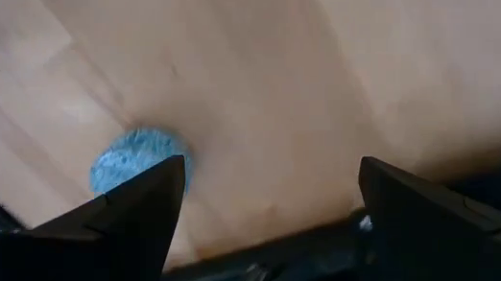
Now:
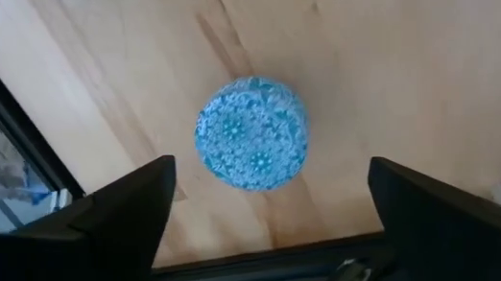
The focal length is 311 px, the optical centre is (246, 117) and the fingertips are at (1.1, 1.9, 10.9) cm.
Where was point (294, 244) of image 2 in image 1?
[214, 254]
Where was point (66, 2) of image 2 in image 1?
out of view
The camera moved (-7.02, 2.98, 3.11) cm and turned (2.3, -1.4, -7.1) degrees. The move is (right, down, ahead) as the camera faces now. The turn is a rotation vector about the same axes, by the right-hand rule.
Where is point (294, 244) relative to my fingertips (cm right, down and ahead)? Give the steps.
In image 1: (214, 254)
Lens distortion: small
With the camera's turn undone = (214, 254) rotated by (-2.3, 1.4, 7.1) degrees = (203, 264)
Shift in x = 203 − 294 = -91 px
Pixels from centre = 203 − 246 = -43 px
Depth = (focal length × move right − pixels from centre × move ahead) ÷ shift = (311 × (-7.02) − (-43) × 3.11) ÷ (-91) = (-2183.22 − (-133.73)) ÷ (-91) = -2049.49 ÷ (-91) = 22.5 cm
Right of the camera = (x − centre x) × depth ÷ focal length = (294 − 246) × 22.5 ÷ 311 = 3.5 cm
Down from the camera = (y − centre y) × depth ÷ focal length = (244 − 117) × 22.5 ÷ 311 = 9.2 cm
Offset = (right, down, depth) − fingertips = (3.5, 9.2, 22.5) − (1.1, 1.9, 10.9) = (2.4, 7.3, 11.6) cm
Between the fingers? no
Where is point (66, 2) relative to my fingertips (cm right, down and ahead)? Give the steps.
In image 1: out of view, so can't triangulate
Estimated depth ≈ 18.8 cm
Right of the camera = (x − centre x) × depth ÷ focal length = (66 − 246) × 18.8 ÷ 311 = -10.9 cm
Down from the camera = (y − centre y) × depth ÷ focal length = (2 − 117) × 18.8 ÷ 311 = -7.0 cm
Offset = (right, down, depth) − fingertips = (-10.9, -7.0, 18.8) − (1.1, 1.9, 10.9) = (-12.0, -8.9, 7.9) cm
Between the fingers? no
